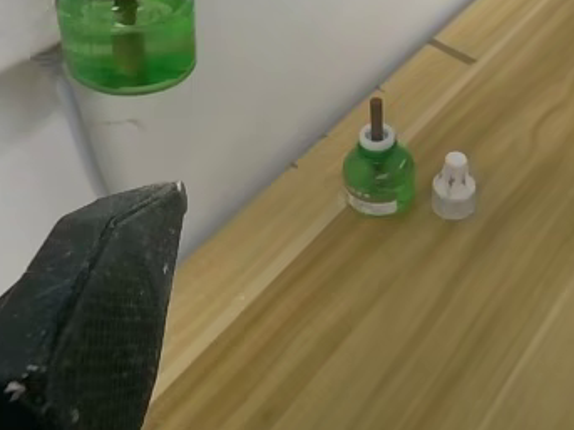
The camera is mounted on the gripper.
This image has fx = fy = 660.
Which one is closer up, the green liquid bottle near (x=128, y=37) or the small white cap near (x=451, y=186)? the green liquid bottle
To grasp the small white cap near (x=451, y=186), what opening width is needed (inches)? roughly 1.1 inches
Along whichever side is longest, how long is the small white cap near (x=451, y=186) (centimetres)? I'd say 4.3 centimetres.
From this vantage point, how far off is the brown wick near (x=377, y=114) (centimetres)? Roughly 38.8 centimetres.
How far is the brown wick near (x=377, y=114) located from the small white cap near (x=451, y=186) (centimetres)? That's roughly 6.4 centimetres.
